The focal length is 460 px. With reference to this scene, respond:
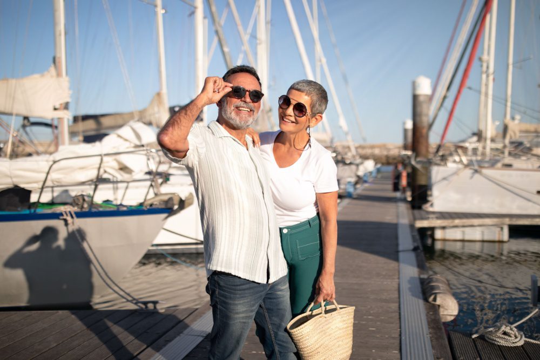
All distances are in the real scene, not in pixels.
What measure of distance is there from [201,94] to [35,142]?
12.7m

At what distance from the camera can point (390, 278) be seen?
19.9ft

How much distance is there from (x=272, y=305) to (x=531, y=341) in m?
2.91

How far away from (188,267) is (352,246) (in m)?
3.58

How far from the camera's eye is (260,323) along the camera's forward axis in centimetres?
240

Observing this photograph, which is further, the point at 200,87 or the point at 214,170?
the point at 200,87

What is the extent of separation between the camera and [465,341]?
4.16 meters

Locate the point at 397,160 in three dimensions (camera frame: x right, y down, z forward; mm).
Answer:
(19237, -2941, 69688)

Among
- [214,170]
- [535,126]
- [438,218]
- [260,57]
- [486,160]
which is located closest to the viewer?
[214,170]

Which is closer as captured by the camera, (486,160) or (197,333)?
(197,333)

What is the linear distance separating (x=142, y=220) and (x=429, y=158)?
936 centimetres

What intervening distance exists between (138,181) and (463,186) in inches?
316

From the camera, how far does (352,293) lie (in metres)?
5.43

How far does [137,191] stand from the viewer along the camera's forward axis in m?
9.17

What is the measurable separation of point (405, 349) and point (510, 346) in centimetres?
101

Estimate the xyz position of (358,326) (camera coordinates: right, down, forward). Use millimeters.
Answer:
(820, 1364, 4277)

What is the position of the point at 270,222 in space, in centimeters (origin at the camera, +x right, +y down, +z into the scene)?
(0, 21, 223)

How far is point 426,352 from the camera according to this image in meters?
3.58

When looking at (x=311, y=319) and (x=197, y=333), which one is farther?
(x=197, y=333)

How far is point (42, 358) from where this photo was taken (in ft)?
11.7

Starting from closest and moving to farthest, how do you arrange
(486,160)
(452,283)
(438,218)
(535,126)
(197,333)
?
(197,333)
(452,283)
(438,218)
(486,160)
(535,126)

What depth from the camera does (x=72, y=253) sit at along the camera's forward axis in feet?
20.8

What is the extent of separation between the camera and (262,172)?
2.26 m
